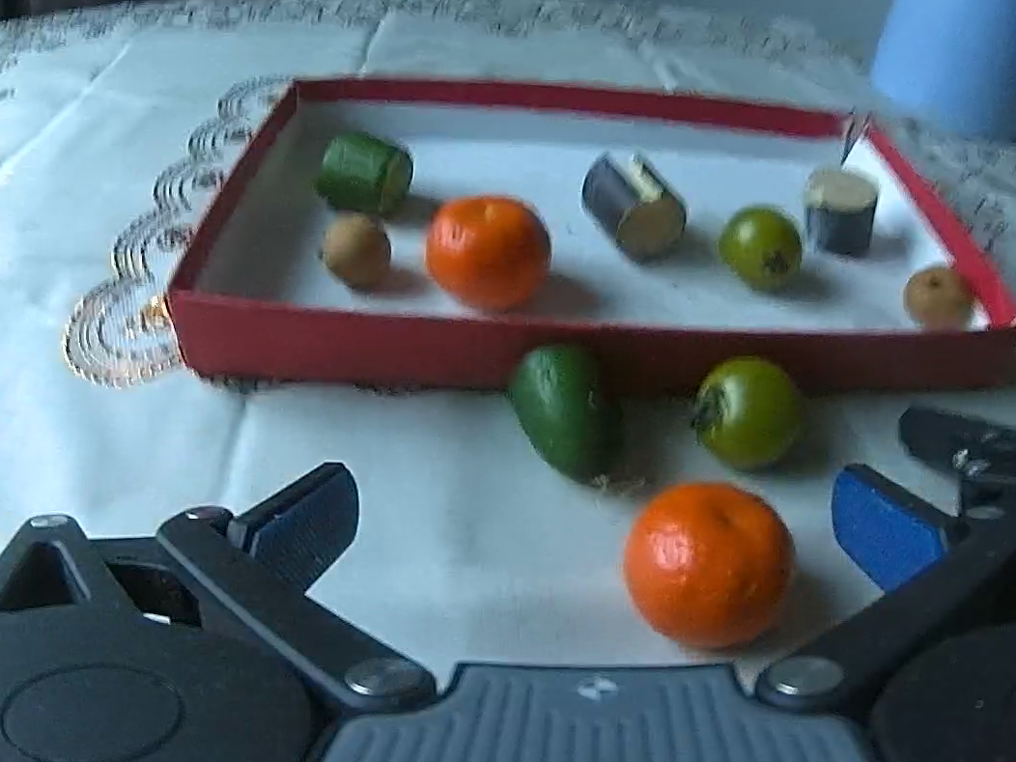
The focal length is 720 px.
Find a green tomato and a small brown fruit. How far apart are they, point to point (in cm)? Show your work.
Green tomato: at (759, 245), depth ≈ 27.7 cm
Small brown fruit: at (357, 249), depth ≈ 24.8 cm
Difference across the image ≈ 14.9 cm
Depth difference = 27.7 - 24.8 = 2.9 cm
Total distance = √(difference across the image² + depth difference²) = √(14.9² + 2.9²) = 15.2 cm
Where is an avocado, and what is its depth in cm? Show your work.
Position in the image: (566, 411)
Edge pixels: (535, 350), (603, 482)
Apparent size = √((603 - 535)² + (482 - 350)²) = 148 px
Real size ≈ 4.3 cm
Distance from the camera = focal length · real size / apparent size = 720 · 4.3 / 148 = 20.9 cm
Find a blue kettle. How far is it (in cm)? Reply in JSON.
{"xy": [992, 1], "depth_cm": 46.9}
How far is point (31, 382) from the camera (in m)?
0.195
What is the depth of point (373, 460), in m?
0.202
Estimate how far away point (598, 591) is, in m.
0.178
